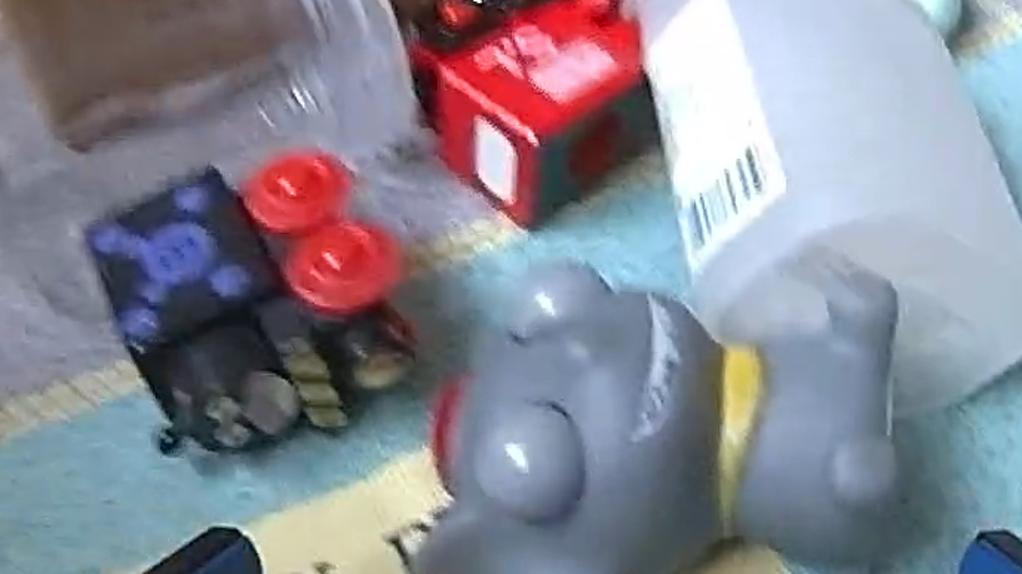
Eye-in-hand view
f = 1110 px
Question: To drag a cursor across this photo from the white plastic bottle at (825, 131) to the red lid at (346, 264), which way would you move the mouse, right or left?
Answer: left

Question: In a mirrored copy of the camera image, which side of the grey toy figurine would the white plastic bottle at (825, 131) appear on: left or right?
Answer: left

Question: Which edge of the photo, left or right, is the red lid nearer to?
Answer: left

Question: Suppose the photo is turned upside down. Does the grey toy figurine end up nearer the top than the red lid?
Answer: yes

